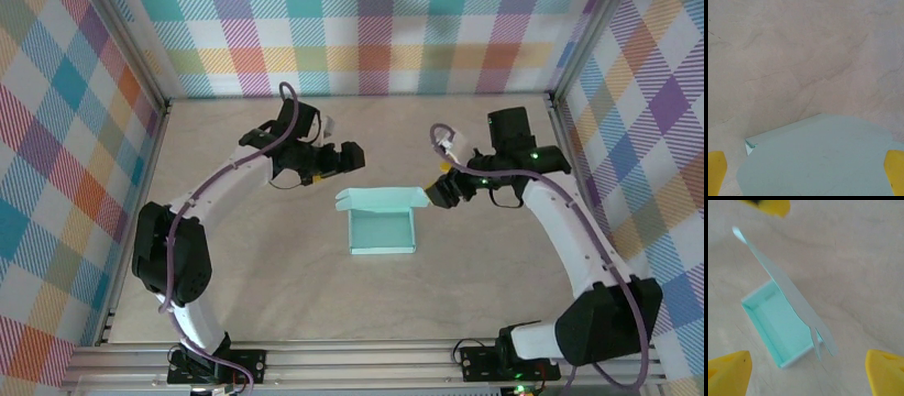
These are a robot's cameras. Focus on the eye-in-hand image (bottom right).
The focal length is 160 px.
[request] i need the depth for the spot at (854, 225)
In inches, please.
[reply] 15.8 in
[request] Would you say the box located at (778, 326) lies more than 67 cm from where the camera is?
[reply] nope
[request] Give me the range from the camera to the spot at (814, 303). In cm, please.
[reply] 33.9 cm
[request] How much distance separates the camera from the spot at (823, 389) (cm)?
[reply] 28.1 cm
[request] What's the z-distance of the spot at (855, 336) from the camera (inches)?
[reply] 12.1 in
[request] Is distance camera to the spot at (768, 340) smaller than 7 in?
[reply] nope
